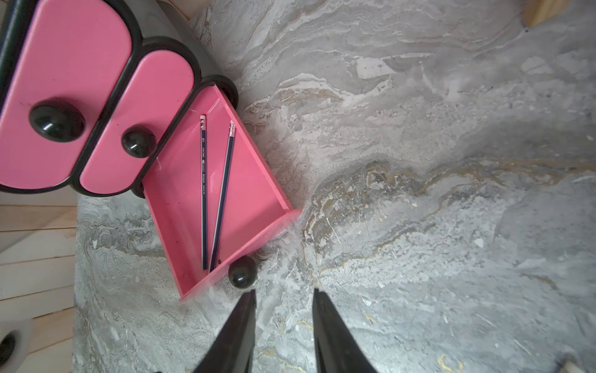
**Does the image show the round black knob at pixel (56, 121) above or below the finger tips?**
Above

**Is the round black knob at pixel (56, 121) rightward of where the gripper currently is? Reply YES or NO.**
NO

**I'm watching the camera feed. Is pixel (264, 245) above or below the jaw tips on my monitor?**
Above

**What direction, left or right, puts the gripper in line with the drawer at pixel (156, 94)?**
Left

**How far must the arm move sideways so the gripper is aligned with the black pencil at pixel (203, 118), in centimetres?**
Left by 11.5 cm

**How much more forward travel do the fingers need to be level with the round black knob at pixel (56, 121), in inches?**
3.8 in

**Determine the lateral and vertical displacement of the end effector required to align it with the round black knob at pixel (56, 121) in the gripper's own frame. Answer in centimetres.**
Left by 17.6 cm, up by 5.7 cm

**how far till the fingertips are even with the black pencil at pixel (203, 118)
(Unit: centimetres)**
22.8 cm

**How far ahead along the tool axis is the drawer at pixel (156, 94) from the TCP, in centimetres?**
15.8 cm

